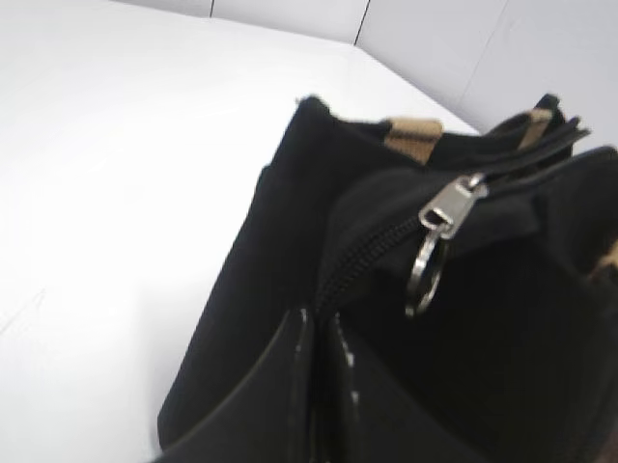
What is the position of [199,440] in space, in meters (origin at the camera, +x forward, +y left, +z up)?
(0.066, 0.016, -0.031)

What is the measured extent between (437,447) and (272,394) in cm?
2.8

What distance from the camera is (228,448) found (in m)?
0.06

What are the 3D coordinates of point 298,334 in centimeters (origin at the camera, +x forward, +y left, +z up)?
(10.0, 0.3, -2.4)

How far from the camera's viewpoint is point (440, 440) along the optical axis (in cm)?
6.7

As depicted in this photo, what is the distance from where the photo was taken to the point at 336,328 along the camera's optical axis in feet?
0.34

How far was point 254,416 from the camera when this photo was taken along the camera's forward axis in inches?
2.86

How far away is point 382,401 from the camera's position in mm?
77

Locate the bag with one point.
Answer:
(251,318)

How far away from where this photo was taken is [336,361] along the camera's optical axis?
0.297 feet

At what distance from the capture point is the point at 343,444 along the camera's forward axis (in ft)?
0.22

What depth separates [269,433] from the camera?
2.66 inches

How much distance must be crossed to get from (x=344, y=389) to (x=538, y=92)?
0.79 m
